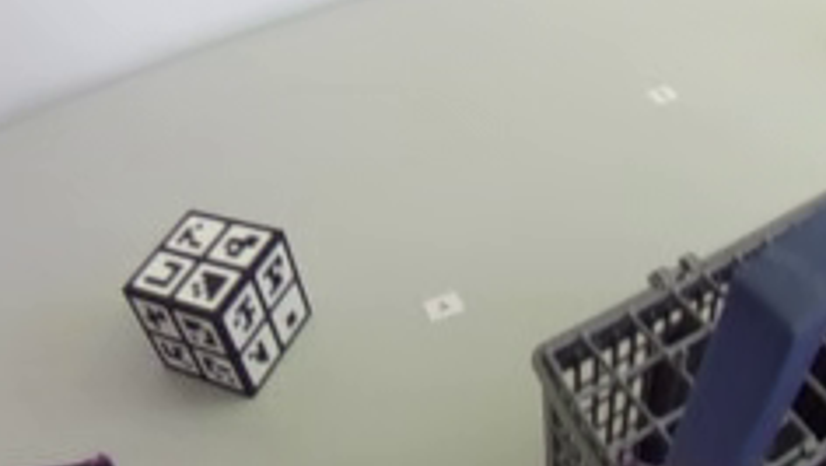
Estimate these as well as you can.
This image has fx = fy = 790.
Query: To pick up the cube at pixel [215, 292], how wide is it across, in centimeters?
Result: I'd put it at 8.0 cm.
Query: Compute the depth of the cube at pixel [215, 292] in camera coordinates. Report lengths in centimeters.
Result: Roughly 36.0 cm.
